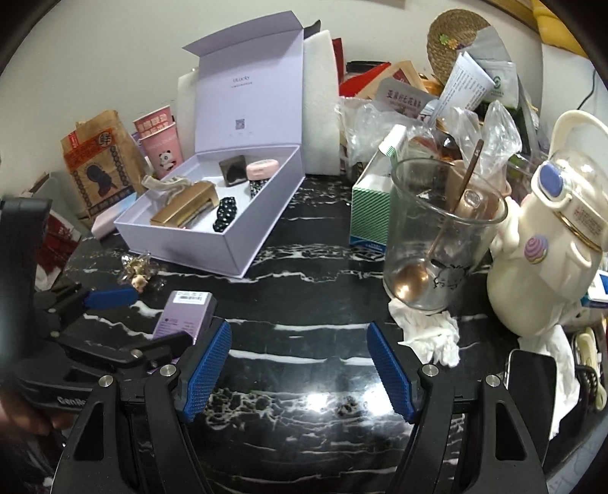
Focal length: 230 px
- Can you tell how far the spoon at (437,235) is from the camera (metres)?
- 0.12 metres.
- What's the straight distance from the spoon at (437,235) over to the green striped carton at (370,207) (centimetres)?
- 10 centimetres.
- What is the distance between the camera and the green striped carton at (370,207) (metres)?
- 0.21 metres.
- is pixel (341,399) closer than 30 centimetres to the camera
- Yes.
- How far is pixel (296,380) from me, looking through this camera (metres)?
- 0.16 metres.
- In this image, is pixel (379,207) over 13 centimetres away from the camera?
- Yes.
